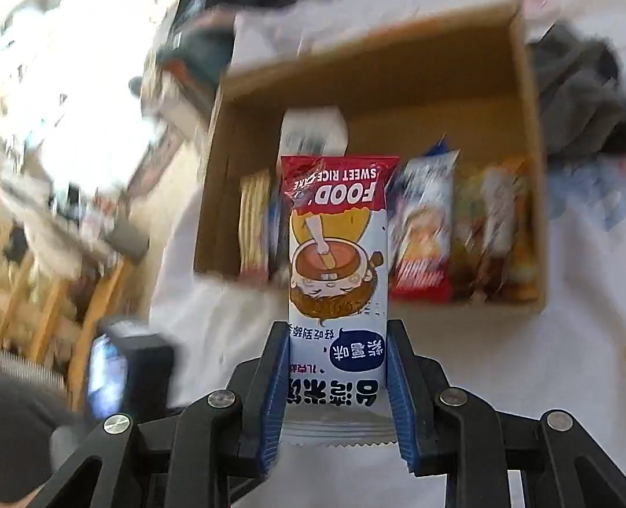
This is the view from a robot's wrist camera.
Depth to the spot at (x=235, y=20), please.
Around 58.1 centimetres

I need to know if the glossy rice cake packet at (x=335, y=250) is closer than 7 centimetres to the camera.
No

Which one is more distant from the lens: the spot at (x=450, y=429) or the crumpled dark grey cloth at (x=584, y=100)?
The crumpled dark grey cloth at (x=584, y=100)

